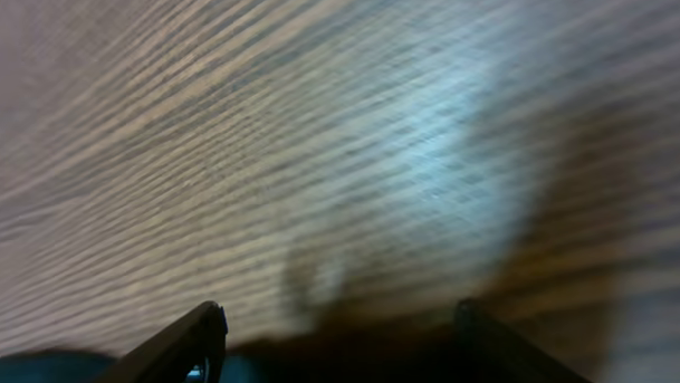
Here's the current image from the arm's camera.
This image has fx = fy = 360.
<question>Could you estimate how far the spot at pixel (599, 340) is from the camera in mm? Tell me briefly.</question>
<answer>About 85 millimetres from the camera.</answer>
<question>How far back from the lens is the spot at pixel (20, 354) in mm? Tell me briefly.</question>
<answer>Approximately 201 millimetres.</answer>
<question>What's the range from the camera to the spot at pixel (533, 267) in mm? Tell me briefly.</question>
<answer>Around 89 millimetres.</answer>
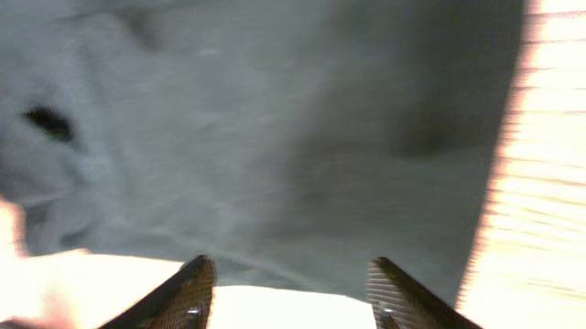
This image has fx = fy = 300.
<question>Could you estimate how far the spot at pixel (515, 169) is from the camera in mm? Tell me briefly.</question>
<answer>About 136 millimetres from the camera.</answer>
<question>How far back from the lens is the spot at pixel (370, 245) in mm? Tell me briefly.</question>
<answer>Approximately 167 millimetres.</answer>
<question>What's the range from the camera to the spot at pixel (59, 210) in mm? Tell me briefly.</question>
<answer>Around 260 millimetres.</answer>
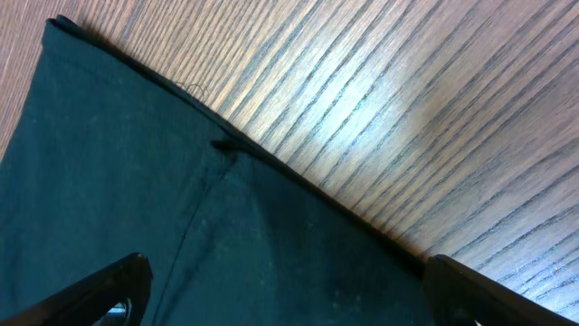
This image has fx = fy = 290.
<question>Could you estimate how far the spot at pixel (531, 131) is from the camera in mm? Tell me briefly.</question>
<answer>About 119 millimetres from the camera.</answer>
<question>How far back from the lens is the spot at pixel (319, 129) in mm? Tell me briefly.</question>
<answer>Approximately 149 millimetres.</answer>
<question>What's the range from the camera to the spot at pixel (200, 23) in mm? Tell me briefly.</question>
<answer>Around 163 millimetres.</answer>
